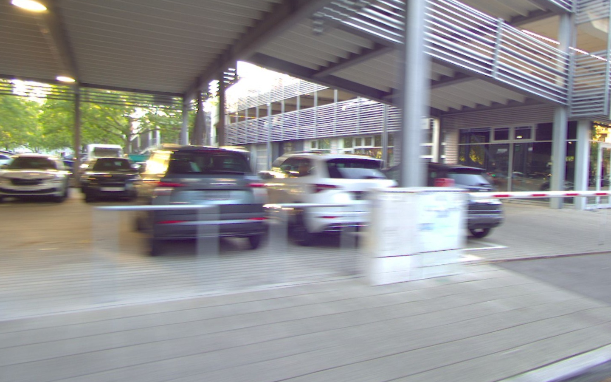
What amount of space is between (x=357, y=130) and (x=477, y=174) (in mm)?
17842

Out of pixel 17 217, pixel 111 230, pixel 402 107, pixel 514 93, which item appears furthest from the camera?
pixel 514 93

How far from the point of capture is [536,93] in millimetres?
13742

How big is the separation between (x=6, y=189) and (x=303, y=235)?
1105cm

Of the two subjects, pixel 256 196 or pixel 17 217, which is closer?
pixel 256 196

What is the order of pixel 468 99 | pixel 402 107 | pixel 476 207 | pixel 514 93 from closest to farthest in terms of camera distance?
1. pixel 402 107
2. pixel 476 207
3. pixel 514 93
4. pixel 468 99

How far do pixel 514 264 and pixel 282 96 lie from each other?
3237cm

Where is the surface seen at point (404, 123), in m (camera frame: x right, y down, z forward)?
(1.45, -0.94, 5.98)

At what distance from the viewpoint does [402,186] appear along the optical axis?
5.14m

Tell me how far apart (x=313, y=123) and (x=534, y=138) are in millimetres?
16582

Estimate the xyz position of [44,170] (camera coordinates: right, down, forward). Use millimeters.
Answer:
(-8150, -638, 14030)

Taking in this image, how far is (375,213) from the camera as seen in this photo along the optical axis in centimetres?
484

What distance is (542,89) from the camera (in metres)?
14.0

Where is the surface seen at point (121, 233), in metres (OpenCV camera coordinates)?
(-3.28, 0.74, 7.90)

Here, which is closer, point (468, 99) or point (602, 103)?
point (602, 103)

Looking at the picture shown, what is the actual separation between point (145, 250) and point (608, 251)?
7847 mm

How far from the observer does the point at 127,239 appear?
7446 mm

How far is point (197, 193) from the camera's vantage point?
19.3ft

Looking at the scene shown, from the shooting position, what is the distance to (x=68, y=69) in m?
17.7

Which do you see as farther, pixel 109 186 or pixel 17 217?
pixel 109 186

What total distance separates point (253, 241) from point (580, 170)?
529 inches

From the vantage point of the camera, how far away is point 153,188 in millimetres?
5884

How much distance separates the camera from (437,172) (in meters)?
7.32
